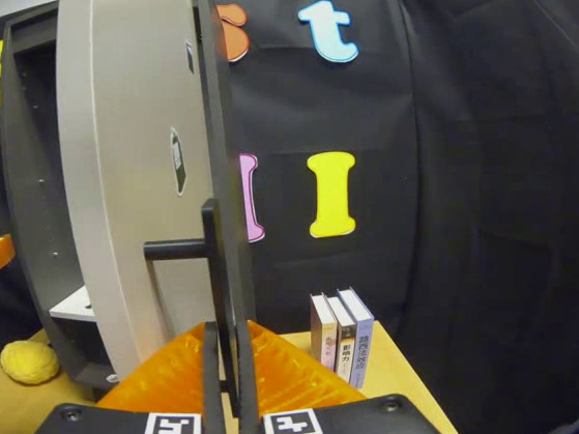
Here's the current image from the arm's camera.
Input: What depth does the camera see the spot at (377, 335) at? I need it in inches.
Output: Depth: 34.1 inches.
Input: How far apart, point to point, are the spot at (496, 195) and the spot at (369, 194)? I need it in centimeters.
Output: Around 41.6 centimeters, point to point.
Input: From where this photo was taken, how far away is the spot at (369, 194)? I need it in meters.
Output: 1.051 meters from the camera.
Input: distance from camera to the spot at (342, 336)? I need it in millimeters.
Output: 598 millimeters from the camera.
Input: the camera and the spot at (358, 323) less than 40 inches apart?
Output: yep
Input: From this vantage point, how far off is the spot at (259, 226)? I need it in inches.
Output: It's about 40.0 inches away.
